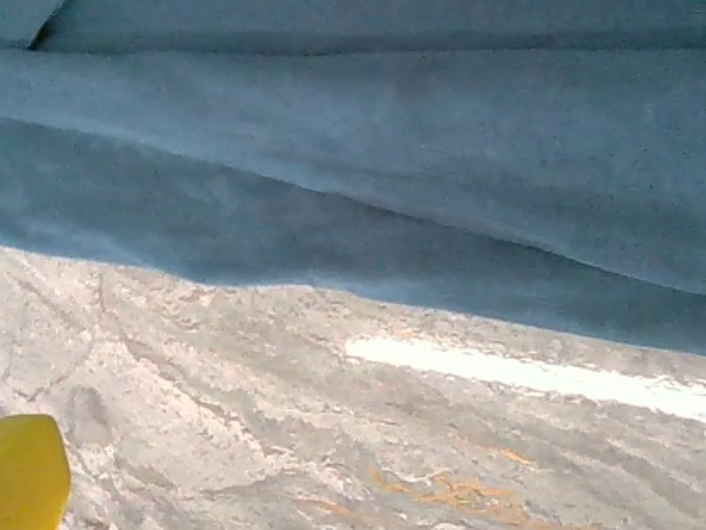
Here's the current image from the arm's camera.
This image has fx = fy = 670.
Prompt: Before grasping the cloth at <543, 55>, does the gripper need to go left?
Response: No.

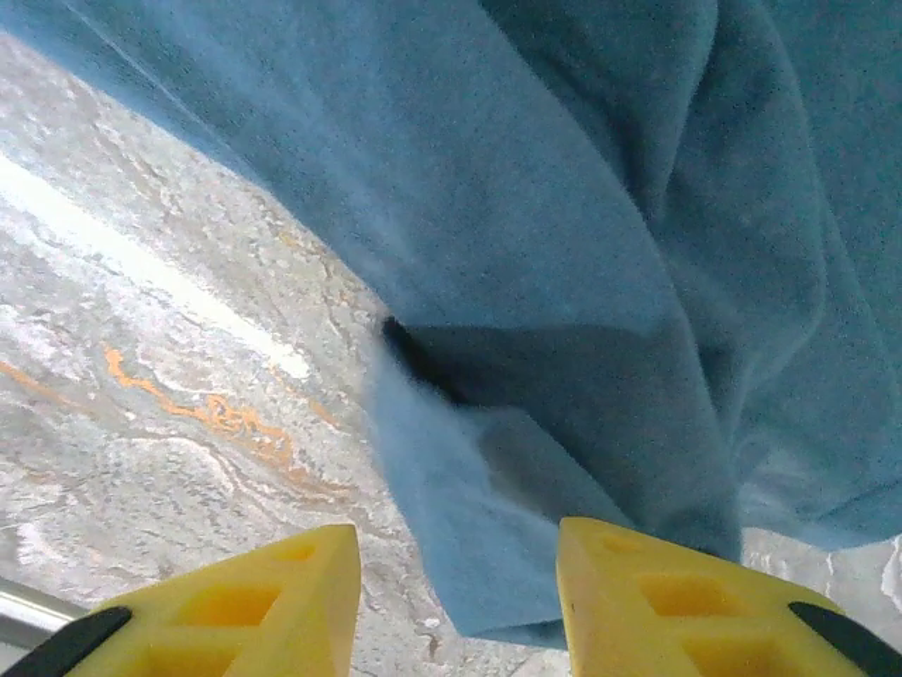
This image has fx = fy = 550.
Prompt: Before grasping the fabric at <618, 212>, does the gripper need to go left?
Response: No.

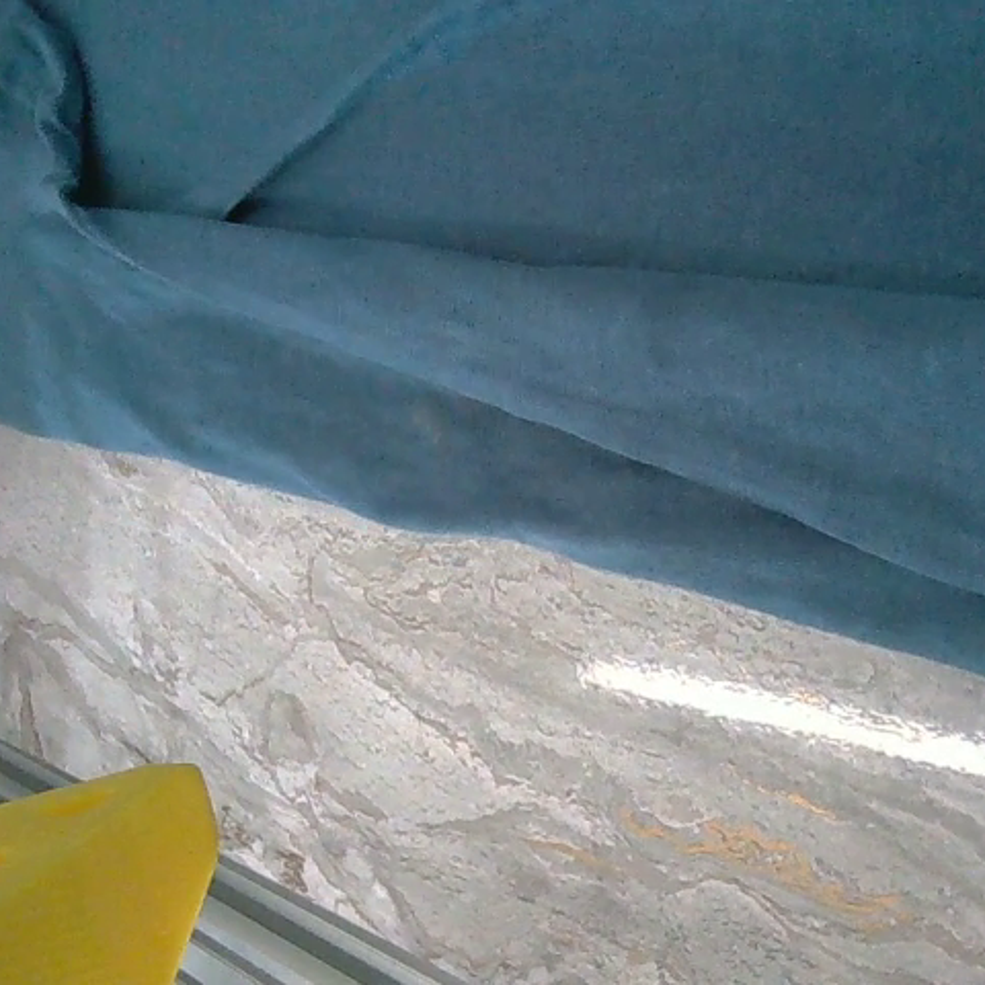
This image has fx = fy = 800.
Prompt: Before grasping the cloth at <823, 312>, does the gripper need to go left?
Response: No.

